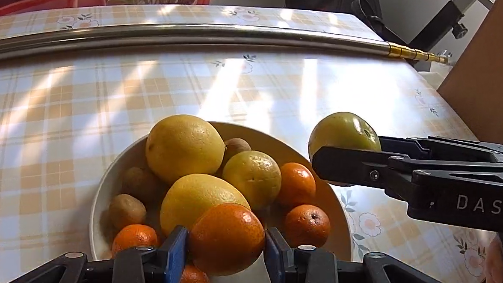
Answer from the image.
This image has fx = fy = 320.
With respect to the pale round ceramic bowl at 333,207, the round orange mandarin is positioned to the left in the frame.
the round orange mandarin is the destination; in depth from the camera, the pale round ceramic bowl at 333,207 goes closer
